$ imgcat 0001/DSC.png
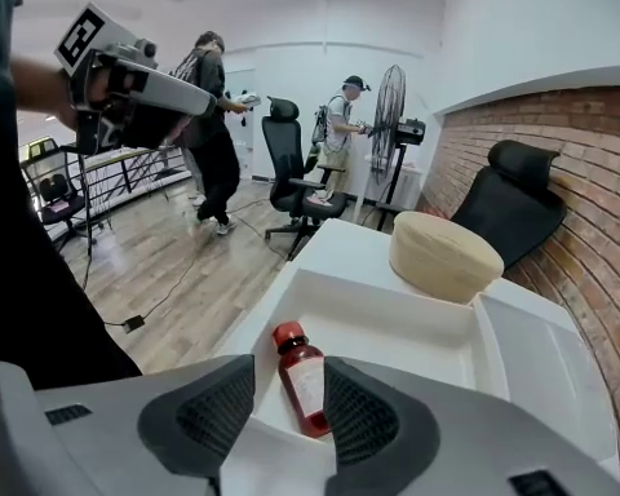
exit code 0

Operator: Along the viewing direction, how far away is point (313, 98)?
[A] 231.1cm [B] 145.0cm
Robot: [A] 231.1cm
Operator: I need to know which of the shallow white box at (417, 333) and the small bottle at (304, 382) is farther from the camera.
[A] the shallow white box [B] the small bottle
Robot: [A] the shallow white box
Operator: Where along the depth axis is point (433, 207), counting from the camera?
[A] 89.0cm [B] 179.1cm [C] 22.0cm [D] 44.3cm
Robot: [B] 179.1cm
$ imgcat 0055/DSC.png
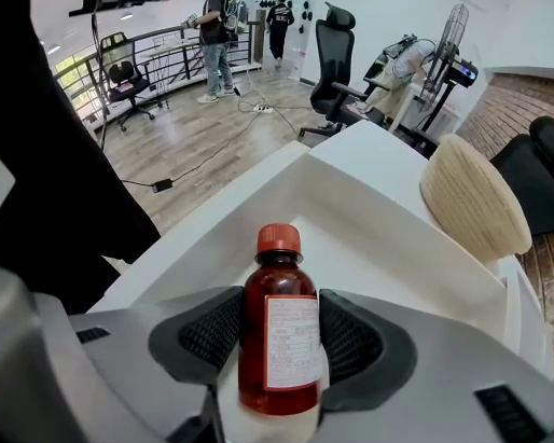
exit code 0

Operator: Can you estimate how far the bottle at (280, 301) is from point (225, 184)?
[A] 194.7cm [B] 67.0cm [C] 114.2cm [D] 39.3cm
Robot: [C] 114.2cm
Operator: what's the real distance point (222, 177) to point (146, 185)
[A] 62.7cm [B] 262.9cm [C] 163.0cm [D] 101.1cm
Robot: [A] 62.7cm
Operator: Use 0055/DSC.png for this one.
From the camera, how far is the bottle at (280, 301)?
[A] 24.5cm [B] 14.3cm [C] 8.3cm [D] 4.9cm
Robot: [C] 8.3cm
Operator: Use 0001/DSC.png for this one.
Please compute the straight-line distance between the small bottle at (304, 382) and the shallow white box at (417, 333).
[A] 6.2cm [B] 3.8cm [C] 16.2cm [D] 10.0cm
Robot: [C] 16.2cm
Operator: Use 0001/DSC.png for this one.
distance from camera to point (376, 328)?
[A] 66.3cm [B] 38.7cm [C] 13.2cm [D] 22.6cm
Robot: [D] 22.6cm
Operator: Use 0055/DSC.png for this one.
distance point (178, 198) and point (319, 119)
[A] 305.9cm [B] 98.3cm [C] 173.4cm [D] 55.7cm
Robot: [C] 173.4cm
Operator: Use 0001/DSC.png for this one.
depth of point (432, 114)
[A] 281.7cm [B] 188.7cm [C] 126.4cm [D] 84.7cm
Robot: [B] 188.7cm
